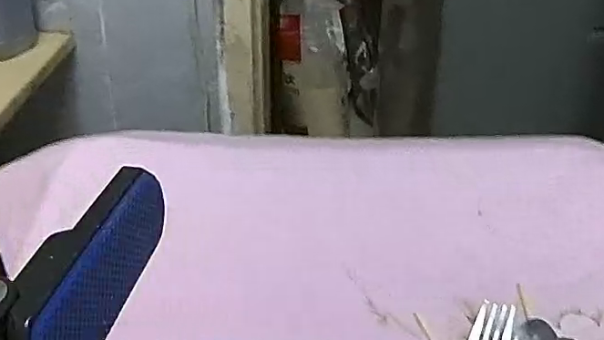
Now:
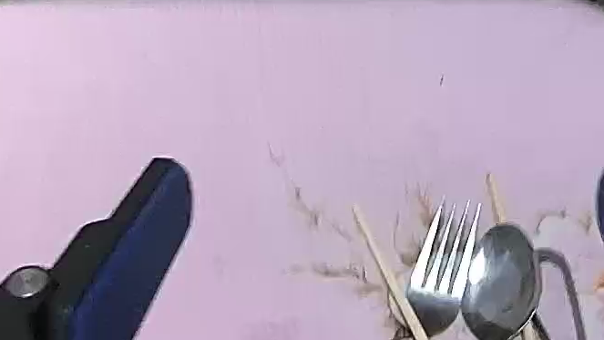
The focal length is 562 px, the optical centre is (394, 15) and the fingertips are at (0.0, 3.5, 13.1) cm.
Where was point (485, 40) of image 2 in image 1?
[516, 180]
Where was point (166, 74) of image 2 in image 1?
[256, 207]
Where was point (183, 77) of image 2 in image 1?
[270, 210]
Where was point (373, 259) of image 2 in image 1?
out of view
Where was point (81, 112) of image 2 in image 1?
[186, 235]
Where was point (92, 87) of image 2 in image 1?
[194, 216]
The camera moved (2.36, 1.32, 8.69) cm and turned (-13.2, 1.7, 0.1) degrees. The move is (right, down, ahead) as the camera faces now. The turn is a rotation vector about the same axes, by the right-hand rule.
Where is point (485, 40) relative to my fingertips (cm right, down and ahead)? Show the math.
Same point in image 1: (516, 180)
Lens distortion: small
With the camera's turn undone = (516, 180) rotated by (13.2, -1.7, -0.1) degrees = (494, 45)
Parallax in x = 494 - 485 = 9 px, too small to triangulate
Depth by eye ≈ 38.1 cm
Right of the camera = (x - centre x) · depth / focal length = (485 - 394) · 38.1 / 562 = 6.2 cm
Down from the camera = (y - centre y) · depth / focal length = (40 - 15) · 38.1 / 562 = 1.7 cm
From the fingertips = (right, down, depth) - fingertips = (6.2, 1.7, 38.1) - (0.0, 3.5, 13.1) = (6.2, -1.8, 25.0) cm
Would closing now pinch that exact spot? no
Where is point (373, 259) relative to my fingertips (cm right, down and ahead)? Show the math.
Same point in image 1: out of view, so can't triangulate
Depth by eye ≈ 24.5 cm
Right of the camera ≈ -1.0 cm
Down from the camera ≈ 11.4 cm
From the fingertips = (right, down, depth) - fingertips = (-1.0, 11.4, 24.5) - (0.0, 3.5, 13.1) = (-1.0, 7.9, 11.4) cm
Would closing now pinch that exact spot? no
